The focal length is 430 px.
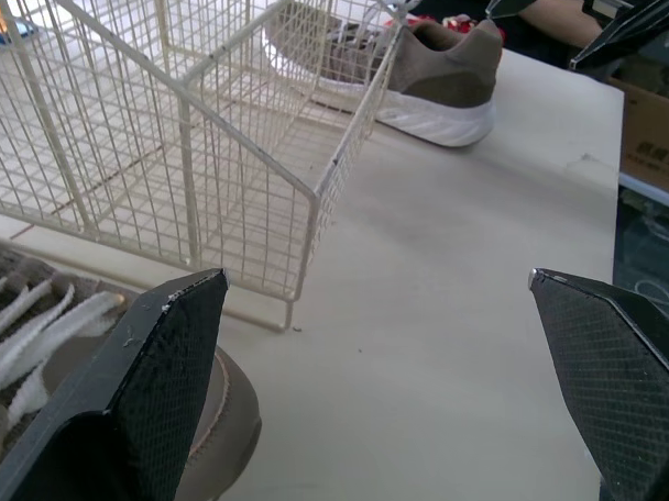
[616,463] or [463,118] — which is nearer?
[616,463]

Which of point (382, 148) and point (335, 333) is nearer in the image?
point (335, 333)

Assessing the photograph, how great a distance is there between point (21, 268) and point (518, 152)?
0.452 meters

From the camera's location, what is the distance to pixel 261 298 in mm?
284

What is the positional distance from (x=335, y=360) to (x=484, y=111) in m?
0.300

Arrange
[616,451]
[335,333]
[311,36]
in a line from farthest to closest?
[311,36]
[335,333]
[616,451]

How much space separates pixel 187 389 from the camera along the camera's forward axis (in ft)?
0.250

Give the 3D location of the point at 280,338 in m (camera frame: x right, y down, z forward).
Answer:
(-0.034, 0.054, 0.268)

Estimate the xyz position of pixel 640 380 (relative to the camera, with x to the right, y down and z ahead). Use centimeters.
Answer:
(4.6, 2.0, 6.4)

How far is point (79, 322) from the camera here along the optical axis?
192mm

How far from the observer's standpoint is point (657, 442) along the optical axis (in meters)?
0.061

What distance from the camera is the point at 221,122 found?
0.170m

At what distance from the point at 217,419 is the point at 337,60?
35.2 cm

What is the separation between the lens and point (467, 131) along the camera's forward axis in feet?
1.397

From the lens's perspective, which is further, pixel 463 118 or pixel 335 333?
pixel 463 118

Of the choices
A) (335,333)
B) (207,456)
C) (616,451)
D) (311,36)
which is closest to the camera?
(616,451)

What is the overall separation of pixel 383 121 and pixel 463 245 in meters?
0.170

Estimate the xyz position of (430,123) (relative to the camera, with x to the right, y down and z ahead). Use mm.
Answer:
(95, -126, 427)

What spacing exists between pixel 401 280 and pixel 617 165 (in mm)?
349

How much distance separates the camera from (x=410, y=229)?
0.356m

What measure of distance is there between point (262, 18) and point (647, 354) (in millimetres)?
259

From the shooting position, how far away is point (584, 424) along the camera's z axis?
0.079 metres

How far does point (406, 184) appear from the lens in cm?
39.5
